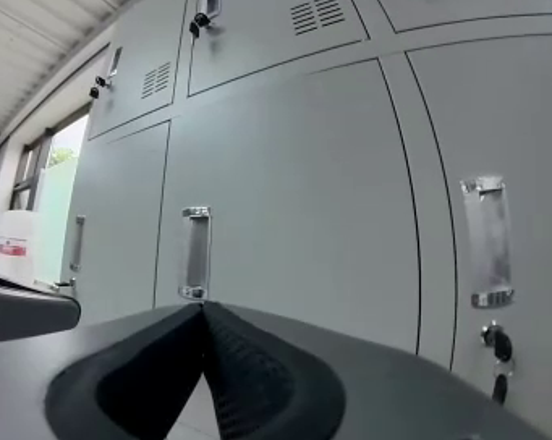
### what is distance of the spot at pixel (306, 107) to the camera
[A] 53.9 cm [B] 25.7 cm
B

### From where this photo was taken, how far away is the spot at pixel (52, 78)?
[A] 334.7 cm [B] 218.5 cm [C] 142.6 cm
C

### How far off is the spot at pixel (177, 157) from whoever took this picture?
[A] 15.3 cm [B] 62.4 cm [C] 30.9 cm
C

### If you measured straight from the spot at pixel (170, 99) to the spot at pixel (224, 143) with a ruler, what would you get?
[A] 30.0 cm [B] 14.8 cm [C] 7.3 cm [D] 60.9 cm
B

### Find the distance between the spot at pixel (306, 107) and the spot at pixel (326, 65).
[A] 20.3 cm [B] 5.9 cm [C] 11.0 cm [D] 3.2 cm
B

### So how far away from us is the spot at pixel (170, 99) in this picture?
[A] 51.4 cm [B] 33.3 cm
B

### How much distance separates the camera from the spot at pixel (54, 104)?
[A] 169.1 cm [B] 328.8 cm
A

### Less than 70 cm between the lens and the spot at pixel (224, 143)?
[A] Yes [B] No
A

